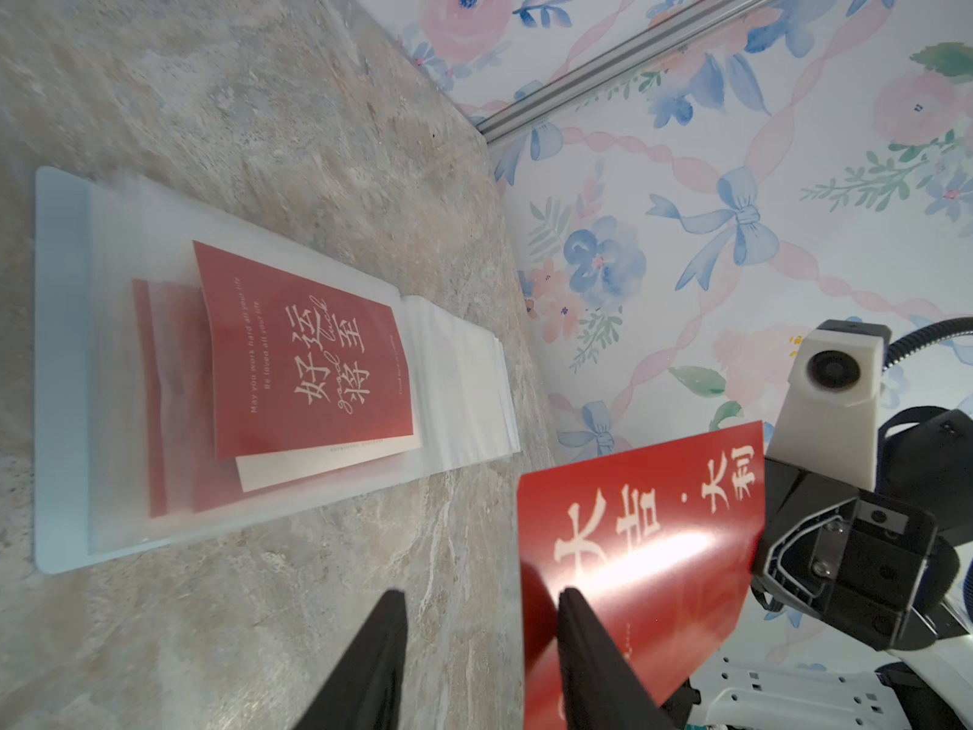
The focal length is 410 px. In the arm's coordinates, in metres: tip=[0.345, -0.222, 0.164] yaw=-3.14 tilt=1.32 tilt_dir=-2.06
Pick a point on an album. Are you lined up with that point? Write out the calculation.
Album: at (59, 379)
Where the gripper would land if lowered straight down: (139, 617)
Offset right in the picture ≈ -0.057 m
Offset up in the picture ≈ 0.070 m
Picture right, in the arm's axes = (cos(yaw), sin(yaw)) = (cos(-3.14), sin(-3.14)) = (-1.000, -0.002)
Picture up, in the arm's axes = (-sin(yaw), cos(yaw)) = (0.002, -1.000)
Move = offset right * picture right + offset up * picture up = -0.057 * (-1.000, -0.002) + 0.070 * (0.002, -1.000) = (0.057, -0.070) m
New position = tip + move = (0.345, -0.222) + (0.057, -0.070) = (0.402, -0.292) m
Length of the move = sqrt(0.057^2 + (-0.070)^2) = 0.090 m
Lined up (within 0.02 m)? 0.090 >= 0.02, so no
